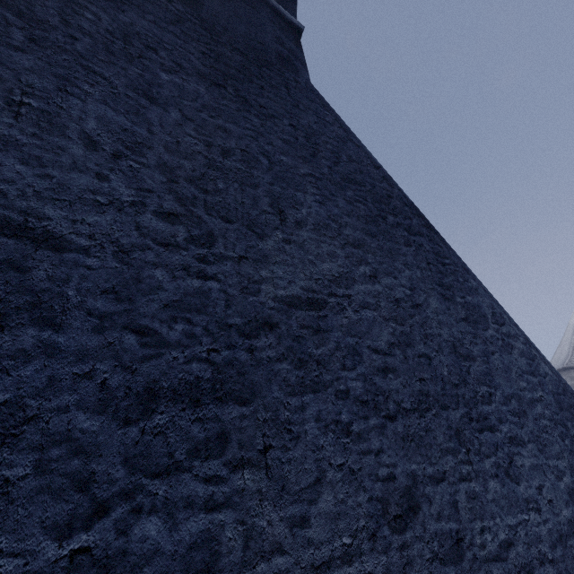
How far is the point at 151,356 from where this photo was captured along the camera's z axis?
1.71m

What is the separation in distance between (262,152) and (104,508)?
113 inches

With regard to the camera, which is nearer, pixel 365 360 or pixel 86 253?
pixel 86 253

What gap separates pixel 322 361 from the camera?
7.29ft

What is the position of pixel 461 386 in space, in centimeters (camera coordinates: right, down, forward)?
(170, 97, 280)

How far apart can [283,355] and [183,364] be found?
2.29ft

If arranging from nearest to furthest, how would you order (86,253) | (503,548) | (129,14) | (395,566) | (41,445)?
1. (41,445)
2. (86,253)
3. (395,566)
4. (503,548)
5. (129,14)

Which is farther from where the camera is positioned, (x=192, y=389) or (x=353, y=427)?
(x=353, y=427)

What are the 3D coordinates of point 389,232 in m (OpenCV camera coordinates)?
(1.16, -0.61, 3.25)

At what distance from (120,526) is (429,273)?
3351 millimetres

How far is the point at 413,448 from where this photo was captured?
228 cm

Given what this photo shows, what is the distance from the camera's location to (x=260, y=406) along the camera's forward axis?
1.89 metres

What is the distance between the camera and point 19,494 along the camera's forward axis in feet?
4.07

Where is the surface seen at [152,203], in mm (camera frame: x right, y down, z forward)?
(-966, -604, 2068)

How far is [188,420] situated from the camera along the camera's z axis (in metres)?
1.68

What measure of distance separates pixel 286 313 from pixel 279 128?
210cm

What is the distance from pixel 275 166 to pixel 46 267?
81.5 inches

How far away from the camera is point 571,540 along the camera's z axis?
2.66m

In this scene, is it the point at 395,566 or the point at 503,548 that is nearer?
the point at 395,566

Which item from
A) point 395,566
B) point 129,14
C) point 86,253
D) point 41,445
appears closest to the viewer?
point 41,445

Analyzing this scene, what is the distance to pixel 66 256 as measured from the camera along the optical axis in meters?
1.66

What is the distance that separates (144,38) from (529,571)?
5.62m

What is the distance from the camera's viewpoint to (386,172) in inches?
150
